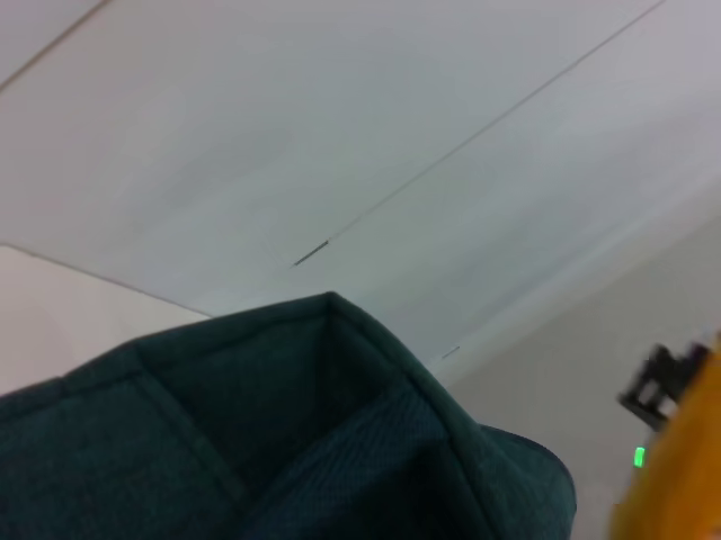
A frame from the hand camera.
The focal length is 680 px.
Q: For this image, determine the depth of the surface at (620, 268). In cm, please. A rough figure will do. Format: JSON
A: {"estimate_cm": 143}
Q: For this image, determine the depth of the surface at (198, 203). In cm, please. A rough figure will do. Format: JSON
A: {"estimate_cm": 54}
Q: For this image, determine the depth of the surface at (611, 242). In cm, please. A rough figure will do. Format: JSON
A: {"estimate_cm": 122}
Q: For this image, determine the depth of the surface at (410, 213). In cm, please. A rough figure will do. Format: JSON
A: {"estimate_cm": 73}
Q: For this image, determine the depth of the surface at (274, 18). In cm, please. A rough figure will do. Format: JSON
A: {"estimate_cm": 42}
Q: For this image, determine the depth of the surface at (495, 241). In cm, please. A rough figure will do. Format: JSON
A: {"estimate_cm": 93}
